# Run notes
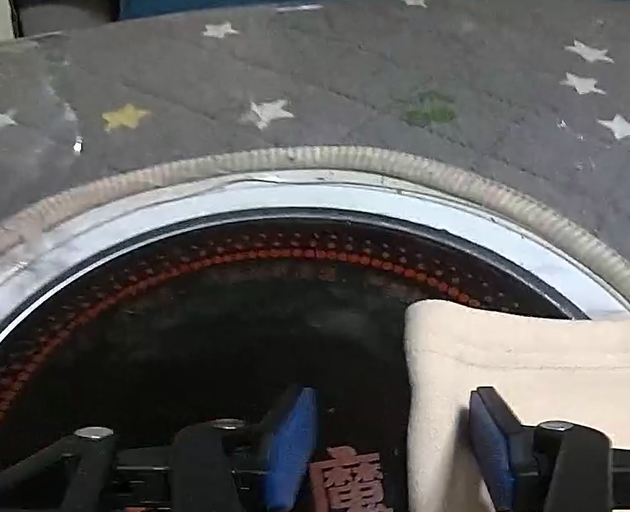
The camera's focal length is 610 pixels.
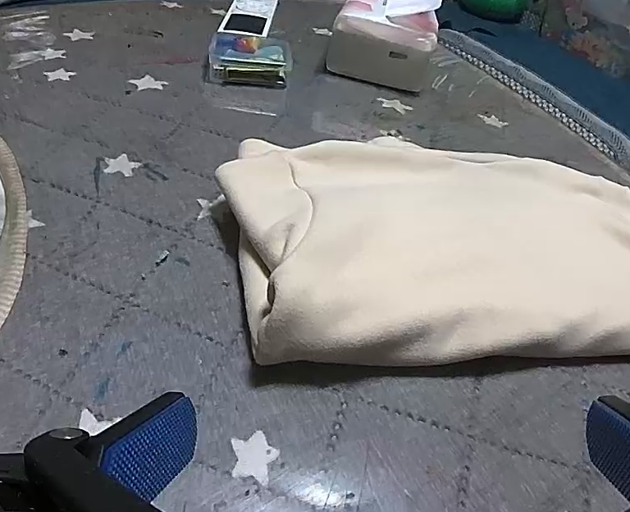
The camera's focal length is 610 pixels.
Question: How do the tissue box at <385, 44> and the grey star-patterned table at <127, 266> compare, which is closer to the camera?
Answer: The grey star-patterned table.

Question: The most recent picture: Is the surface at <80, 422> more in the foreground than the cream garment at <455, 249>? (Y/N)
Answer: Y.

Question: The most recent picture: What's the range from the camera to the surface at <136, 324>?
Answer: 24.8 centimetres.

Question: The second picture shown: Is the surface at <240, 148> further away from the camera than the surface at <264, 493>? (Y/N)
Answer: Y.

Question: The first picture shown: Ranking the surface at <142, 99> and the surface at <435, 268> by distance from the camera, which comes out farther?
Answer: The surface at <142, 99>.

